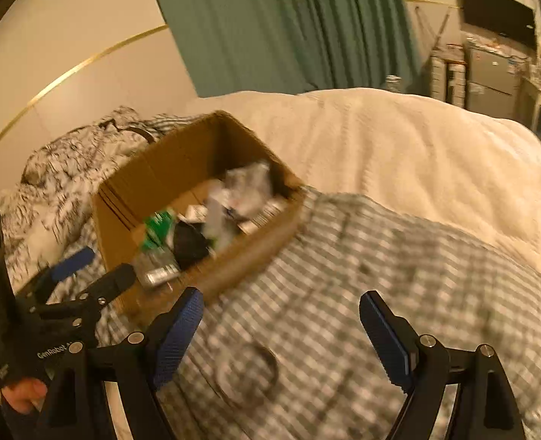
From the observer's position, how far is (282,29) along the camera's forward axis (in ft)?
4.686

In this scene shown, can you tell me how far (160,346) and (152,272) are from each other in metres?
0.241

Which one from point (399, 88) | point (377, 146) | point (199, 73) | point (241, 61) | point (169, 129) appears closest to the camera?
point (377, 146)

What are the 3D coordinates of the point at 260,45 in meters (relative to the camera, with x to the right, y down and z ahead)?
(-0.085, -1.244, 1.324)

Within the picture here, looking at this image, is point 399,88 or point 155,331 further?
point 399,88

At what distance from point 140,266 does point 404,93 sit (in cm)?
198.6

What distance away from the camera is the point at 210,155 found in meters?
0.425

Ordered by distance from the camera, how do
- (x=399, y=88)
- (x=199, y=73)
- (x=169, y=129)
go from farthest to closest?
(x=399, y=88) > (x=199, y=73) > (x=169, y=129)

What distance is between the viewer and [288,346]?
257mm

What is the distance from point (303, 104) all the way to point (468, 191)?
0.490 meters

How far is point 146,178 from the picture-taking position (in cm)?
36.6

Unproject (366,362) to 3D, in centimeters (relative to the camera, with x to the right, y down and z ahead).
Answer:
(10.7, 16.1, 21.2)

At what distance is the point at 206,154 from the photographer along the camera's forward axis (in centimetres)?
41.8

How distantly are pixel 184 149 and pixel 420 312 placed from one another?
1.395 feet

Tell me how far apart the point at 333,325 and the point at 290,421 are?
0.450 feet

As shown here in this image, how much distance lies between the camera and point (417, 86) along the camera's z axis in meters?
1.544

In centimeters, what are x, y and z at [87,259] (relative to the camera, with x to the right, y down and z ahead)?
(-19.2, 3.9, 18.7)

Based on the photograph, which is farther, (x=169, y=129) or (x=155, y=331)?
(x=169, y=129)

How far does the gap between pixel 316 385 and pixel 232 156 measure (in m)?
0.399

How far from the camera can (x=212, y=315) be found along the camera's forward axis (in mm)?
323

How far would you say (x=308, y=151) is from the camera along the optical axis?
1.638ft

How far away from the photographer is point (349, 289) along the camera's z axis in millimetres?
286

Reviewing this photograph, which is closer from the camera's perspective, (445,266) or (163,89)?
(445,266)
